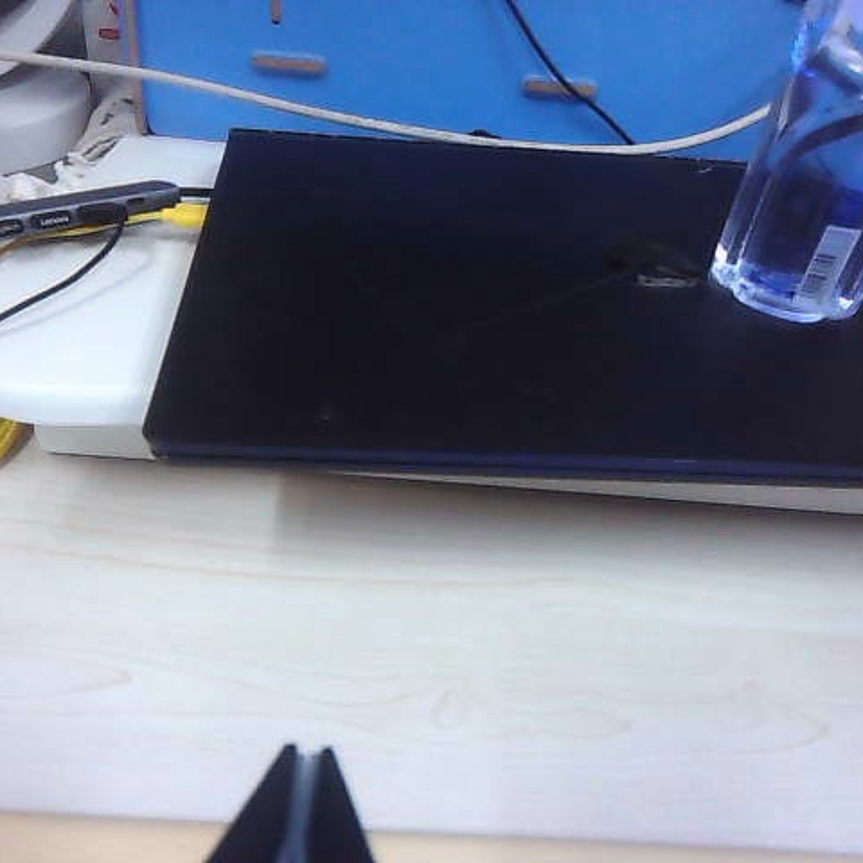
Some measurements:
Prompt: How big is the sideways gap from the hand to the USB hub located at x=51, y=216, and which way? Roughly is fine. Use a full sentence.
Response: With respect to the gripper tips, the lateral displacement of the USB hub located at x=51, y=216 is 132 millimeters to the left.

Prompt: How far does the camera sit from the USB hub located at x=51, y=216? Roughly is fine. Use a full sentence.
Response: The USB hub located at x=51, y=216 has a depth from the camera of 337 millimeters.

